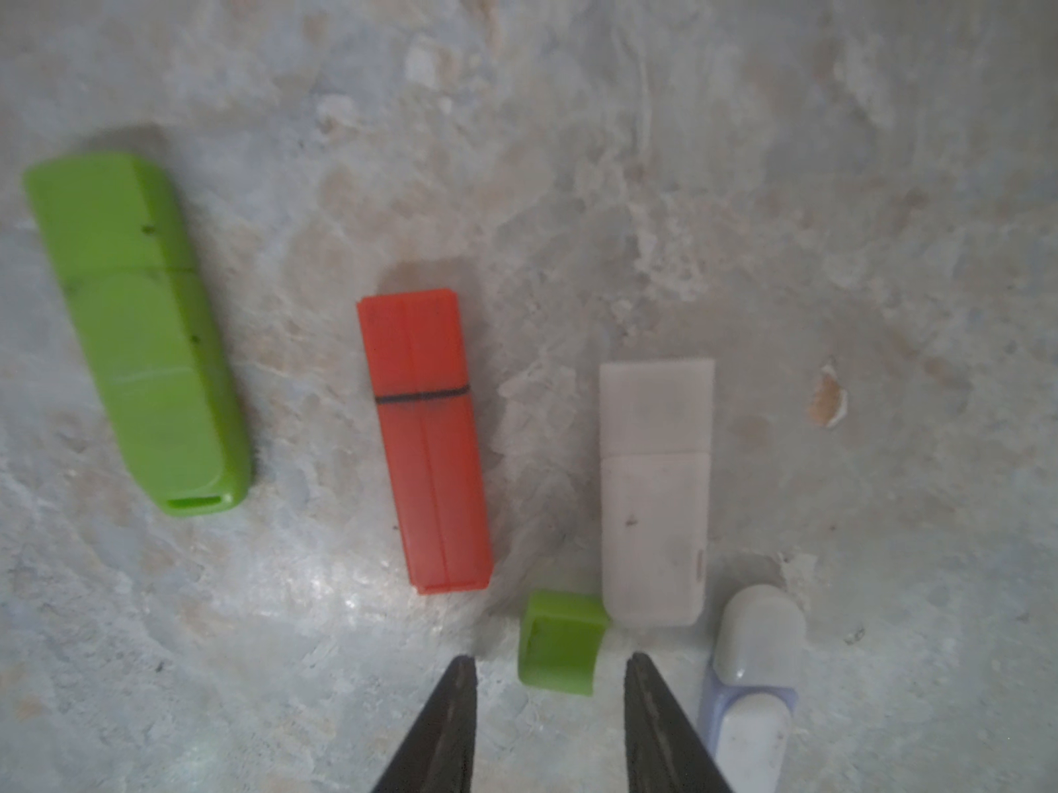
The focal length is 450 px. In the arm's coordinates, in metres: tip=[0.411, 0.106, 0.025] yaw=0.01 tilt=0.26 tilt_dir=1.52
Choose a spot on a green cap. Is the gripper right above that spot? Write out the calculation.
Green cap: pixel (561, 642)
Going straight down, the gripper lands at: (552, 673)
Gap right in the picture ≈ 0.002 m
Gap up in the picture ≈ 0.007 m
Picture right, in the arm's axes = (cos(yaw), sin(yaw)) = (cos(0.01), sin(0.01)) = (1.000, 0.010)
Picture up, in the arm's axes = (-sin(yaw), cos(yaw)) = (-0.010, 1.000)
Move = gap right × picture right + gap up × picture up = 0.002 × (1.000, 0.010) + 0.007 × (-0.010, 1.000) = (0.002, 0.007) m
Goal = tip + move = (0.411, 0.106) + (0.002, 0.007) = (0.413, 0.113) m
Length of the move = √(0.002² + 0.007²) = 0.007 m
Lined up (within 0.02 m)? 0.007 < 0.02, so yes
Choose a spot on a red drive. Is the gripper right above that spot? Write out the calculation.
Red drive: pixel (424, 439)
Going straight down, the gripper lands at: (552, 673)
Gap right in the picture ≈ -0.025 m
Gap up in the picture ≈ 0.048 m
Picture right, in the arm's axes = (cos(yaw), sin(yaw)) = (cos(0.01), sin(0.01)) = (1.000, 0.010)
Picture up, in the arm's axes = (-sin(yaw), cos(yaw)) = (-0.010, 1.000)
Move = gap right × picture right + gap up × picture up = -0.025 × (1.000, 0.010) + 0.048 × (-0.010, 1.000) = (-0.025, 0.048) m
Goal = tip + move = (0.411, 0.106) + (-0.025, 0.048) = (0.386, 0.154) m
Length of the move = √((-0.025)² + 0.048²) = 0.054 m
Lined up (within 0.02 m)? 0.054 ≥ 0.02, so no
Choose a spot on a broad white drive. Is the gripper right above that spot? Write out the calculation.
Broad white drive: pixel (654, 491)
Going straight down, the gripper lands at: (552, 673)
Gap right in the picture ≈ 0.019 m
Gap up in the picture ≈ 0.039 m
Picture right, in the arm's axes = (cos(yaw), sin(yaw)) = (cos(0.01), sin(0.01)) = (1.000, 0.010)
Picture up, in the arm's axes = (-sin(yaw), cos(yaw)) = (-0.010, 1.000)
Move = gap right × picture right + gap up × picture up = 0.019 × (1.000, 0.010) + 0.039 × (-0.010, 1.000) = (0.019, 0.039) m
Goal = tip + move = (0.411, 0.106) + (0.019, 0.039) = (0.430, 0.145) m
Length of the move = √(0.019² + 0.039²) = 0.043 m
Lined up (within 0.02 m)? 0.043 ≥ 0.02, so no
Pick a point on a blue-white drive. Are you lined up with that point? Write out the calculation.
Blue-white drive: pixel (754, 687)
Going straight down, the gripper lands at: (552, 673)
Gap right in the picture ≈ 0.045 m
Gap up in the picture ≈ -0.004 m
Picture right, in the arm's axes = (cos(yaw), sin(yaw)) = (cos(0.01), sin(0.01)) = (1.000, 0.010)
Picture up, in the arm's axes = (-sin(yaw), cos(yaw)) = (-0.010, 1.000)
Move = gap right × picture right + gap up × picture up = 0.045 × (1.000, 0.010) + (-0.004) × (-0.010, 1.000) = (0.045, -0.004) m
Goal = tip + move = (0.411, 0.106) + (0.045, -0.004) = (0.456, 0.102) m
Length of the move = √(0.045² + (-0.004)²) = 0.045 m
Lined up (within 0.02 m)? 0.045 ≥ 0.02, so no
